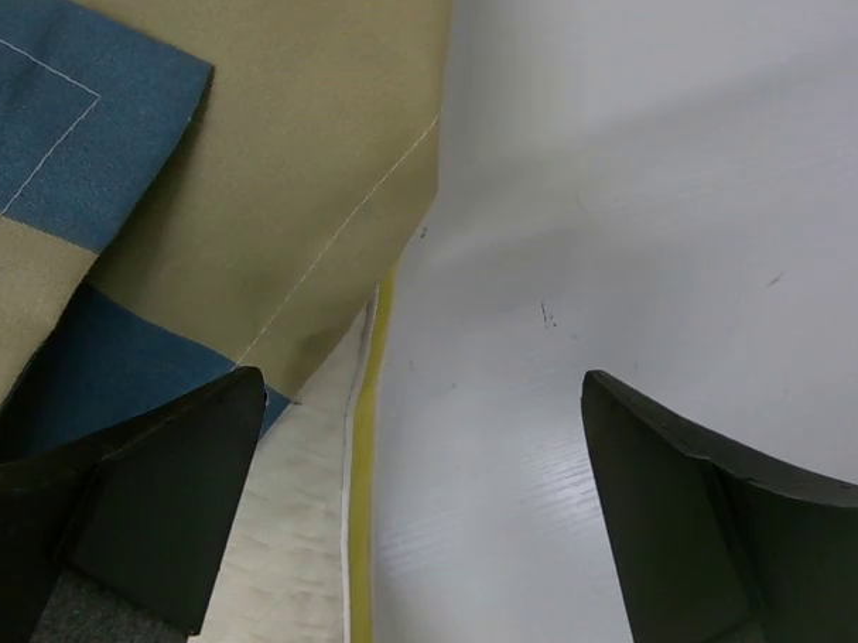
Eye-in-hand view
How far is the cloth at pixel (85,102) laterally from where the fingertips are? left: 102 mm
how far in front of the tool tip is the cloth at pixel (85,102), along the approach ~71 mm
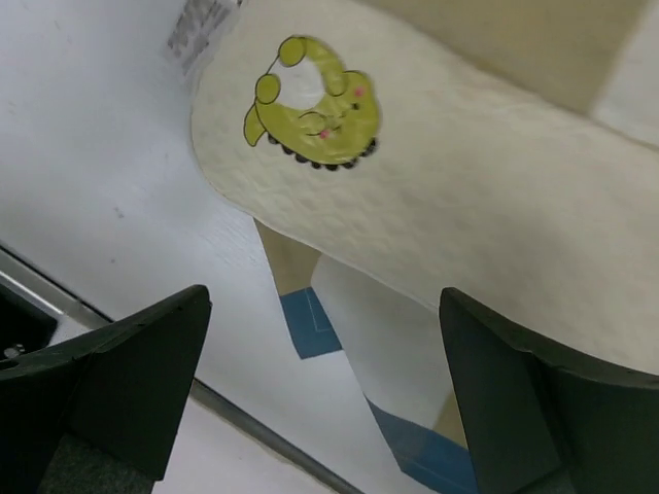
How far is the white care label at pixel (204,20) laterally from where the fingertips are? left: 86 mm
how far in front of the tool tip is the white care label at pixel (204,20), along the approach ~206 mm
